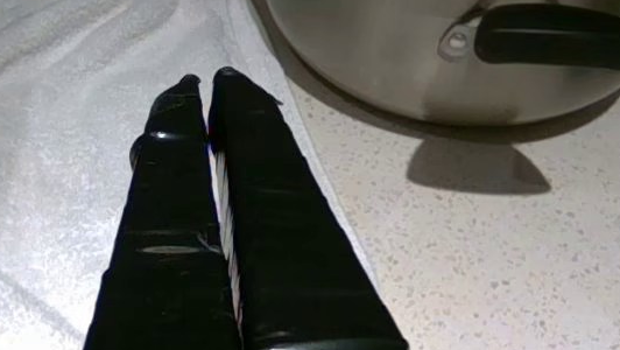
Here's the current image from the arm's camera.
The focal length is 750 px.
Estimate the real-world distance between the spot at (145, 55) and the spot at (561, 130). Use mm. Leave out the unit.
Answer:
255
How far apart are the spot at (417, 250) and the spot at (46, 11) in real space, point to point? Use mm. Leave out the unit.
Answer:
279
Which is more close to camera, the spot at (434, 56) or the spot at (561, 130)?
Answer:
spot at (434, 56)
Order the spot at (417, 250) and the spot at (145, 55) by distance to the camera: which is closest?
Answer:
spot at (417, 250)
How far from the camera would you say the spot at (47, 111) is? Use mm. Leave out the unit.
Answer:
418
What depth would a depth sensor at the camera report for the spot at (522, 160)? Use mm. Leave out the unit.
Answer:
458
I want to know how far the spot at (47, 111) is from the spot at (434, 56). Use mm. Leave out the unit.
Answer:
217
